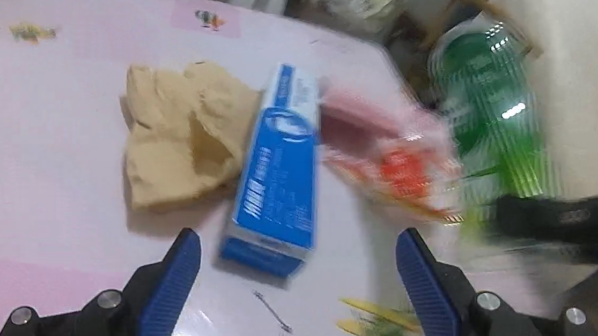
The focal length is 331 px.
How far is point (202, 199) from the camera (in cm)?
21.8
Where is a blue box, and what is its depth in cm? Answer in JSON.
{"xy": [275, 172], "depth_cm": 20.6}
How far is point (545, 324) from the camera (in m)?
0.062
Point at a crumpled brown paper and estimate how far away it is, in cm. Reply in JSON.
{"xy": [177, 141], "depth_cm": 22.5}
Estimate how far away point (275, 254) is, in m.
0.181
